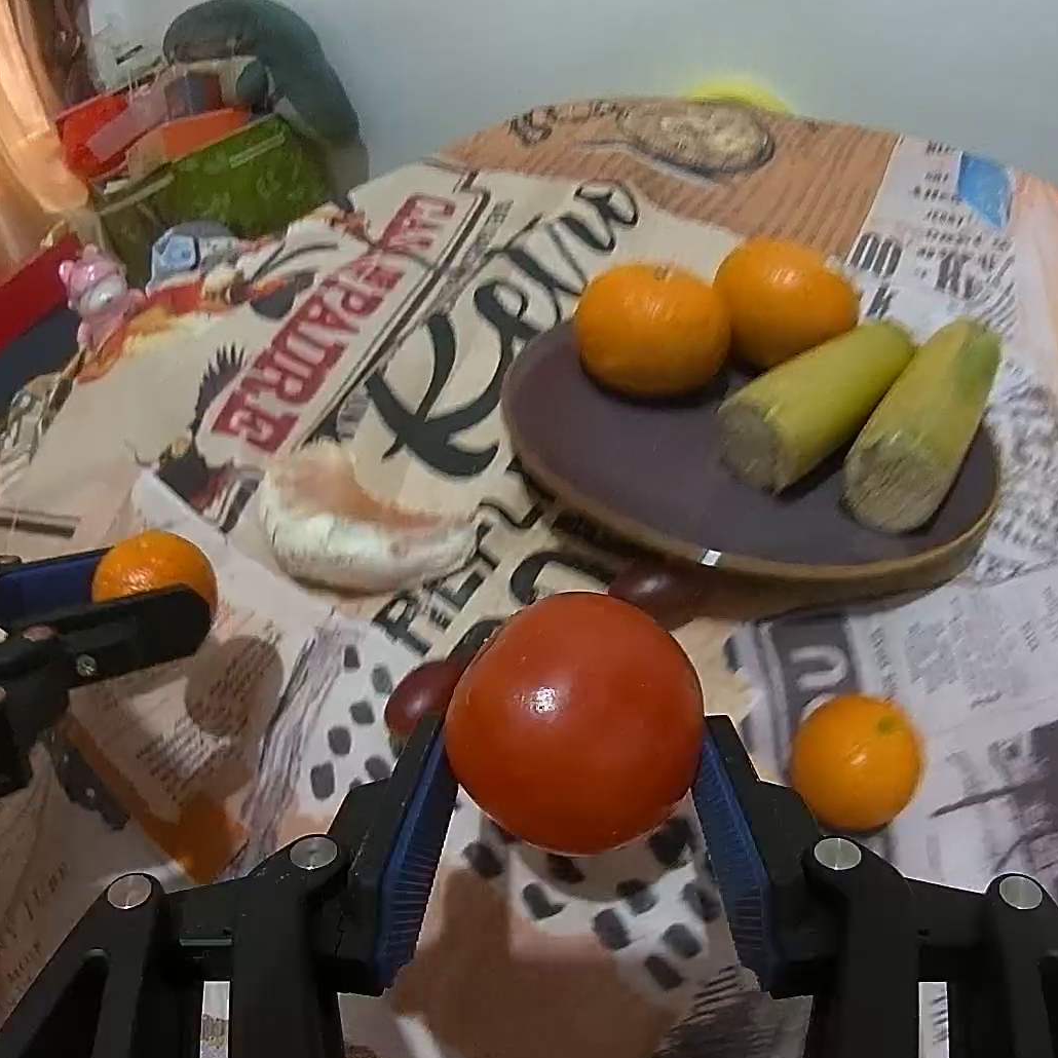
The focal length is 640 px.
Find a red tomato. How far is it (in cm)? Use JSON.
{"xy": [573, 725], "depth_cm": 9.9}
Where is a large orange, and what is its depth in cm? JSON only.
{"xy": [652, 332], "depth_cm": 22.0}
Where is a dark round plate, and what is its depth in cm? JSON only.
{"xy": [636, 465], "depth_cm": 21.6}
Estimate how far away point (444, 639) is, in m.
0.19
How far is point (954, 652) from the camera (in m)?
0.17
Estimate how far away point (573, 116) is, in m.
0.42
